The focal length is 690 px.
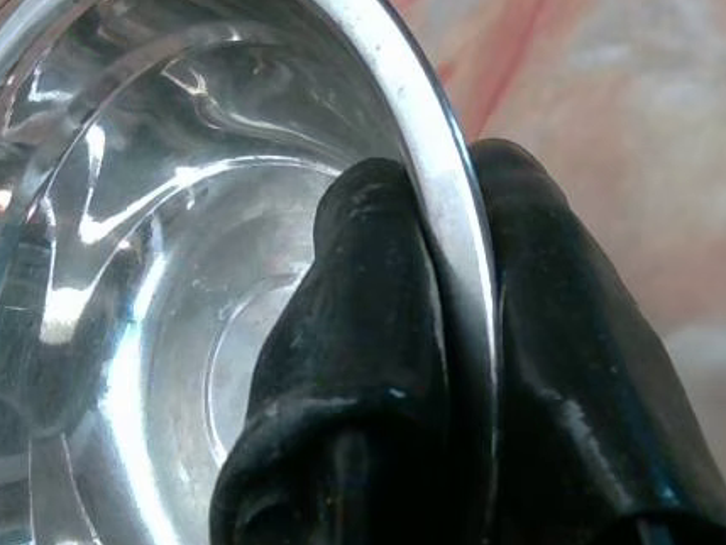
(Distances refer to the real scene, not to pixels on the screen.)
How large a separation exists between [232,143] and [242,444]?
3.39 inches

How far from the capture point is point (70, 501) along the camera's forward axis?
152 mm

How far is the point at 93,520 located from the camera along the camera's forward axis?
14.9 centimetres

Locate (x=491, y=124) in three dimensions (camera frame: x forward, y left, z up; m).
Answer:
(0.186, -0.035, 0.041)

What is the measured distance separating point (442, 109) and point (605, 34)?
0.450ft

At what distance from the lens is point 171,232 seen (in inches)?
5.94

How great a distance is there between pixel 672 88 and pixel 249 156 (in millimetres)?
101

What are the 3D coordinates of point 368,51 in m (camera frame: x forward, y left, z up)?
(0.075, -0.001, 0.024)

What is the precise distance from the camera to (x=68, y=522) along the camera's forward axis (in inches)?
5.89

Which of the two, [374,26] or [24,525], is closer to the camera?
[374,26]

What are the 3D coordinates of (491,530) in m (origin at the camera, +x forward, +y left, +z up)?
(0.063, -0.012, -0.024)

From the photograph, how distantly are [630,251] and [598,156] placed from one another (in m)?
0.030

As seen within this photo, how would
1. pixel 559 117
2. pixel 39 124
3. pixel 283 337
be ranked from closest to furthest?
pixel 283 337, pixel 39 124, pixel 559 117

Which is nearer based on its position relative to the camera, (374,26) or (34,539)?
(374,26)

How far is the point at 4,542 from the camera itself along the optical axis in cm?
14.8

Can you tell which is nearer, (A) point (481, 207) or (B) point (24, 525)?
(A) point (481, 207)

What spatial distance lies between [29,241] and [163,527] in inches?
2.60

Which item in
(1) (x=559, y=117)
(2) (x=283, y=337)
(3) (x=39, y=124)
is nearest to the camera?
(2) (x=283, y=337)

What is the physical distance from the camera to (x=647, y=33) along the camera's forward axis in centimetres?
17.3

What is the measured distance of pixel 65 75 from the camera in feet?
0.447

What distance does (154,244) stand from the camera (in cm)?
15.2

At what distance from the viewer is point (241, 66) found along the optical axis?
0.407 feet

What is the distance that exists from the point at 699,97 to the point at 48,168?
0.143 meters
